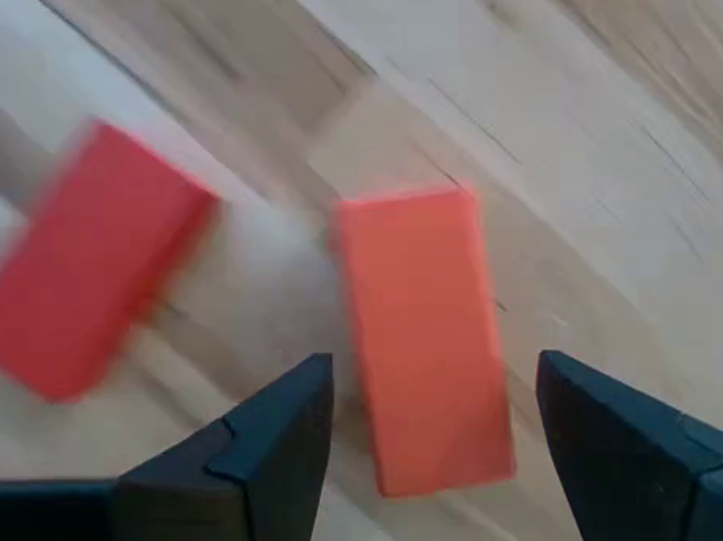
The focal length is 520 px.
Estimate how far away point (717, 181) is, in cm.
13.7
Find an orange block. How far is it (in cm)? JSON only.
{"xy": [423, 337], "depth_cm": 10.0}
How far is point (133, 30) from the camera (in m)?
0.130
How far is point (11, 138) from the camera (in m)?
0.129
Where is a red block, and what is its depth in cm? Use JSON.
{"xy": [84, 283], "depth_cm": 11.6}
